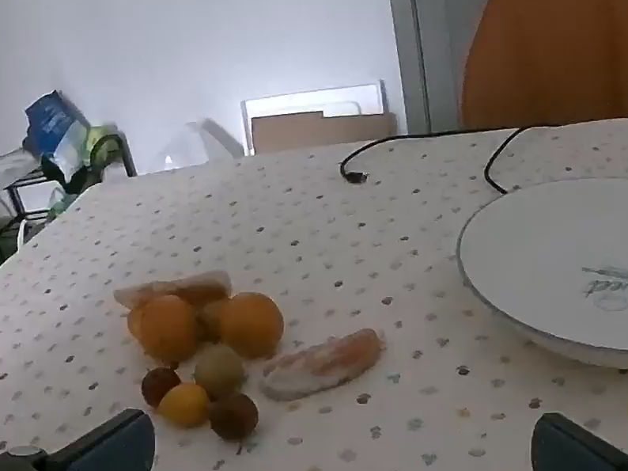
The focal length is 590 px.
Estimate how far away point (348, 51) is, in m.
1.73
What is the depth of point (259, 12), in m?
1.70
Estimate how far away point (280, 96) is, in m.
1.83
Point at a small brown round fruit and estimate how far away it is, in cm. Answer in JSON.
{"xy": [232, 417], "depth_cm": 28.5}
